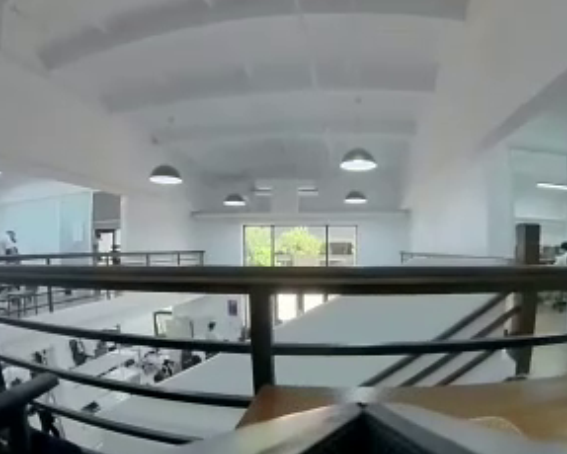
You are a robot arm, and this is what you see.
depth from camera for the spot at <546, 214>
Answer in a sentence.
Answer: I'd say 10.8 feet.
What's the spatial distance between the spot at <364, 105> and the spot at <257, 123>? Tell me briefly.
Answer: roughly 7.2 feet
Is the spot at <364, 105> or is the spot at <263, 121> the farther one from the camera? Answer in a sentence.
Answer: That's the spot at <263, 121>.
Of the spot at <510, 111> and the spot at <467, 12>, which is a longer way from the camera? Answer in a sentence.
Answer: The more distant is the spot at <467, 12>.
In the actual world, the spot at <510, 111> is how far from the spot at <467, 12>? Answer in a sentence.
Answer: I get 5.9 feet.
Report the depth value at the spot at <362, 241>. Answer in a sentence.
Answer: That's 20.4 feet.
